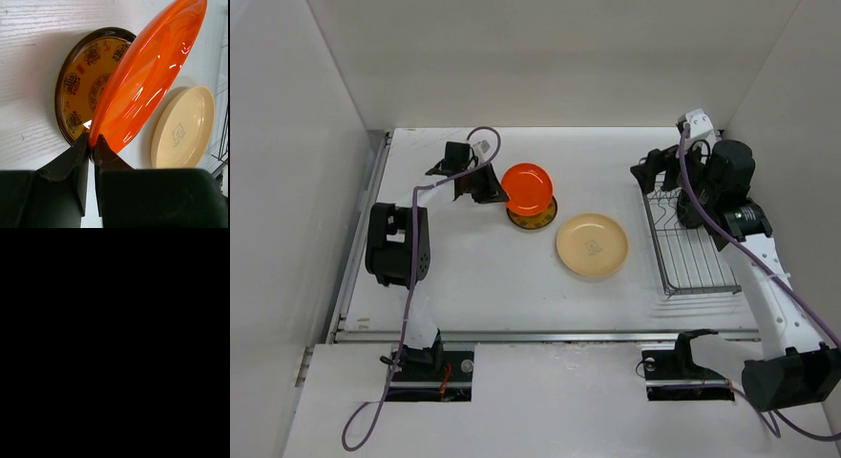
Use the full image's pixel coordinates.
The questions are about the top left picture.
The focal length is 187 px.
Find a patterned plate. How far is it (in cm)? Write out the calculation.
Location: (76, 81)
Endpoints: (60, 128), (110, 27)
Apparent size = sqrt((110 - 60)^2 + (128 - 27)^2) = 113 px
Actual size ≈ 11.7 cm
Distance = focal length * actual size / apparent size = 187 * 11.7 / 113 = 19.4 cm
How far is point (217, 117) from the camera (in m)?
0.484
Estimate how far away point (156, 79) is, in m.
0.190
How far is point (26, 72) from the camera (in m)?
0.169
